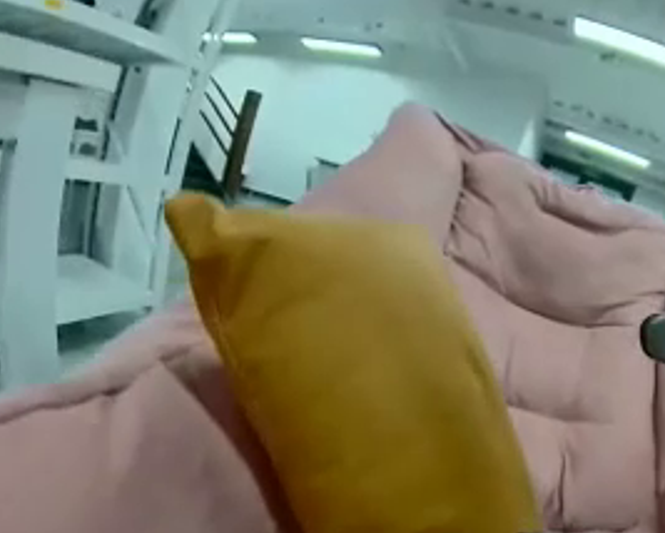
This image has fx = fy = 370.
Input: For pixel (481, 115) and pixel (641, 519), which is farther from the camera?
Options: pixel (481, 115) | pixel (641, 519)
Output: pixel (481, 115)
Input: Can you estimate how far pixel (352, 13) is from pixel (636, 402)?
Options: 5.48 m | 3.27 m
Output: 5.48 m
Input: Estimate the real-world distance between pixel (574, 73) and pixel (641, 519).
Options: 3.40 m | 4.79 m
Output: 4.79 m
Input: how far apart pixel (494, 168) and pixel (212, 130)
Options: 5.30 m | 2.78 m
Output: 5.30 m
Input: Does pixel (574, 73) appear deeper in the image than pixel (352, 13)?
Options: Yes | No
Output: No
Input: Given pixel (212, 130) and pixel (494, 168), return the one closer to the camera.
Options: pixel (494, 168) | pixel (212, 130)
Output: pixel (494, 168)
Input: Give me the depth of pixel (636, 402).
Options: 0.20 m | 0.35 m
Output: 0.35 m
